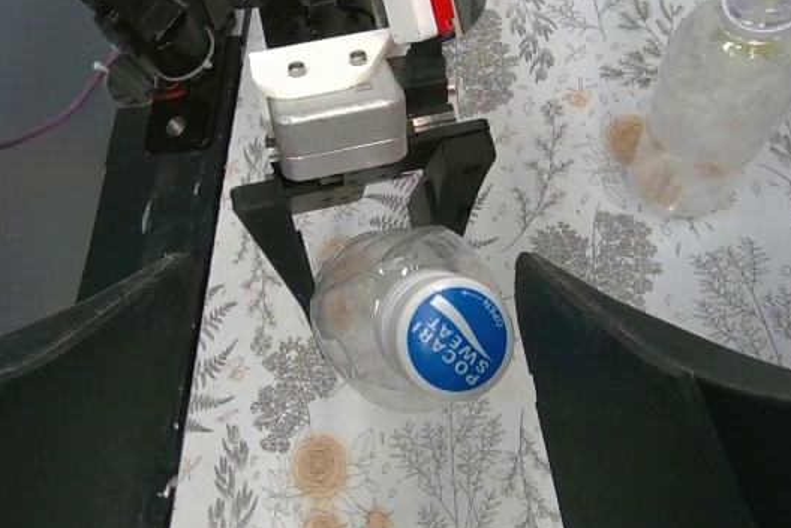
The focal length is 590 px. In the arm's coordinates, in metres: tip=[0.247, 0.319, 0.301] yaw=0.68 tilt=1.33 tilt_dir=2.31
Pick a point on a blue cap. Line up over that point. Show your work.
Blue cap: pixel (445, 336)
Where the gripper would land: (377, 298)
Offset right in the image ≈ 0.023 m
Offset up in the image ≈ -0.018 m
Image right, in the arm's axes = (cos(yaw), sin(yaw)) = (cos(0.68), sin(0.68)) = (0.778, 0.629)
Image up, in the arm's axes = (-sin(yaw), cos(yaw)) = (-0.629, 0.778)
Move = offset right × image right + offset up × image up = 0.023 × (0.778, 0.629) + (-0.018) × (-0.629, 0.778) = (0.029, 0.000) m
Target = tip + move = (0.247, 0.319) + (0.029, 0.000) = (0.276, 0.319) m
Distance to move = √(0.029² + 0.000²) = 0.029 m
Lined up to begin with (within 0.02 m)? 0.029 ≥ 0.02, so no
